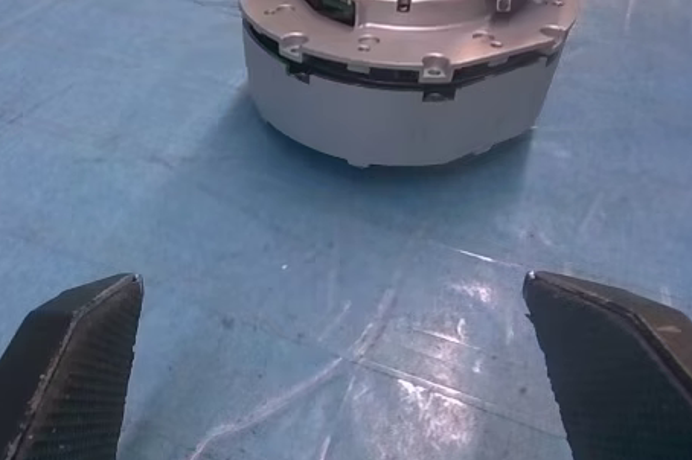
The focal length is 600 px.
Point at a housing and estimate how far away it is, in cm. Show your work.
Position in the image: (404, 102)
Edge pixels: (243, 19), (575, 19)
Span in the image = 575 - 243 = 332 px
Physical span ≈ 8.5 cm
Distance from the camera = focal length * physical span / span in the image = 600 * 8.5 / 332 = 15.4 cm
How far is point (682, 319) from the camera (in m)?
0.074
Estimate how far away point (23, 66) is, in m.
0.229
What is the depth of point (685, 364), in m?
0.067
